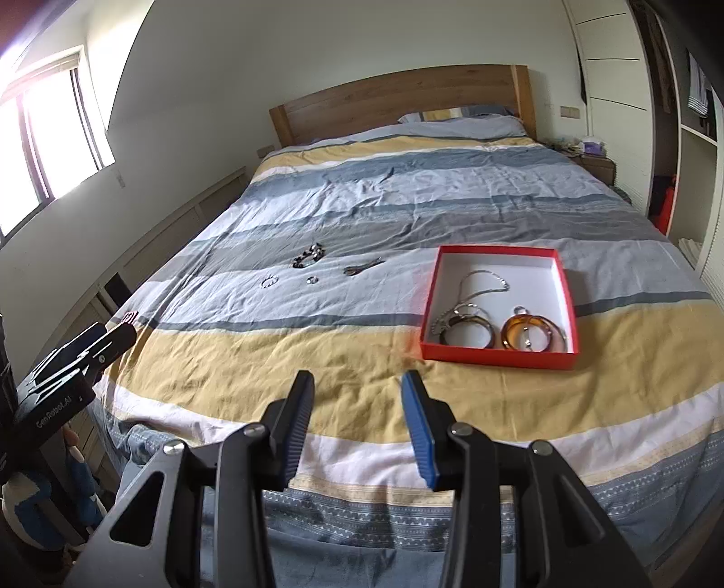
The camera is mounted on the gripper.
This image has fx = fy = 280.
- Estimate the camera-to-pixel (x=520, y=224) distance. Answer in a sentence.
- The distance from the camera to pixel (x=520, y=224) is 51.9 centimetres.
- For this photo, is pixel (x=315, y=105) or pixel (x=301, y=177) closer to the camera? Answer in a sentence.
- Pixel (x=315, y=105) and pixel (x=301, y=177) differ in depth, and the closer of them is pixel (x=301, y=177).
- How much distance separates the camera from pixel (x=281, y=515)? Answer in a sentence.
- Pixel (x=281, y=515) lies at roughly 23.2 centimetres from the camera.
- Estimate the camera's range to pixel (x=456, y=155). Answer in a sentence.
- Pixel (x=456, y=155) has a depth from the camera of 104.4 centimetres.
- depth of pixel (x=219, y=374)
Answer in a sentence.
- The range from the camera to pixel (x=219, y=374) is 40.1 centimetres.
